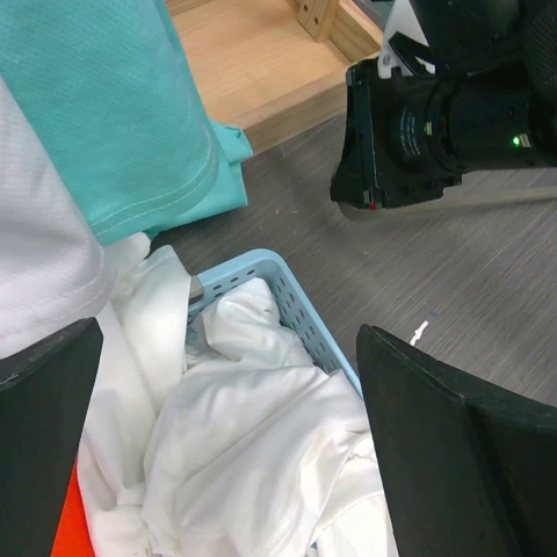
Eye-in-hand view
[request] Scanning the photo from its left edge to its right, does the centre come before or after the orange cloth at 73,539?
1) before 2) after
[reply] 2
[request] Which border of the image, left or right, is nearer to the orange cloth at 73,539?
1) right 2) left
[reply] 2
